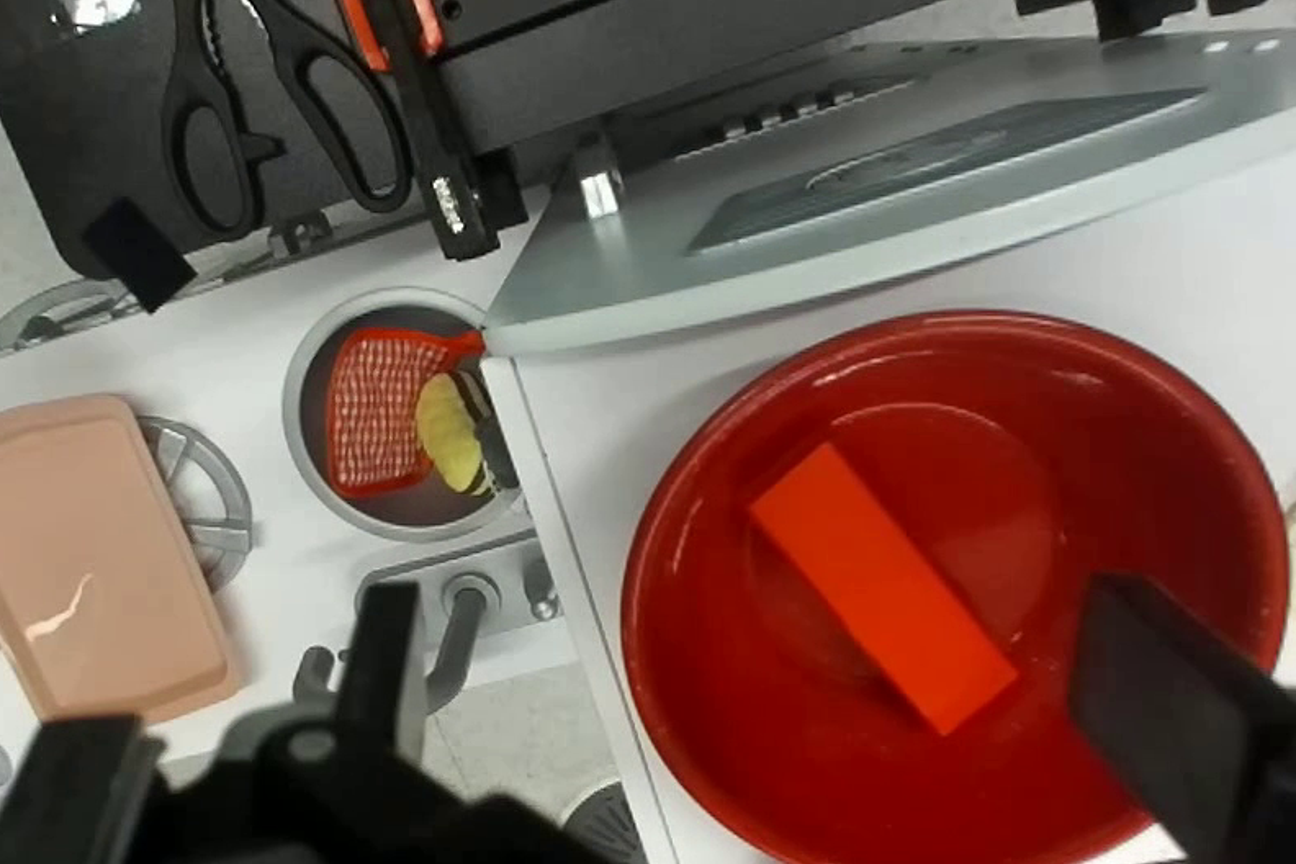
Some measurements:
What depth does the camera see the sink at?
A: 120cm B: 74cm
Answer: B: 74cm
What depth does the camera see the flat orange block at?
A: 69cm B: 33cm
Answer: B: 33cm
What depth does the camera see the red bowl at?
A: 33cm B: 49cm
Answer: A: 33cm
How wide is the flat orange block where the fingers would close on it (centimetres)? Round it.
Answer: 3cm
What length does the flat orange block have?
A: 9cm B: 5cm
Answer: A: 9cm
